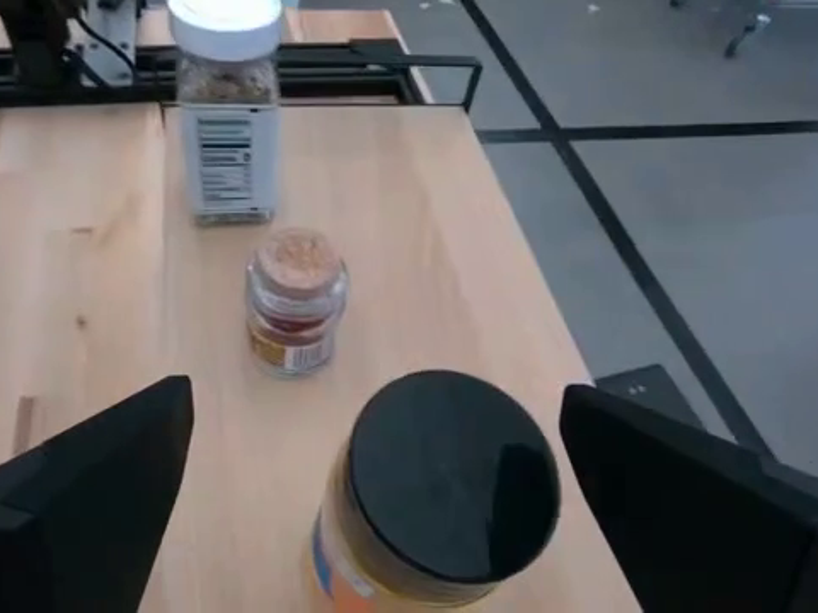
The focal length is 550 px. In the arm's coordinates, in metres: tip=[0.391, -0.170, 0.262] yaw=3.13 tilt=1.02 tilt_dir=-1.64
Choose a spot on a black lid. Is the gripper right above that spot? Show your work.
Black lid: pixel (437, 494)
Going straight down, the gripper lands at: (374, 424)
Gap right in the picture ≈ 0.011 m
Gap up in the picture ≈ -0.015 m
Picture right, in the arm's axes = (cos(yaw), sin(yaw)) = (cos(3.13), sin(3.13)) = (-1.000, 0.012)
Picture up, in the arm's axes = (-sin(yaw), cos(yaw)) = (-0.012, -1.000)
Move = gap right × picture right + gap up × picture up = 0.011 × (-1.000, 0.012) + (-0.015) × (-0.012, -1.000) = (-0.011, 0.015) m
New position = tip + move = (0.391, -0.170) + (-0.011, 0.015) = (0.380, -0.155) m
Distance to move = √((-0.011)² + 0.015²) = 0.019 m
Lined up (within 0.02 m)? 0.019 < 0.02, so yes
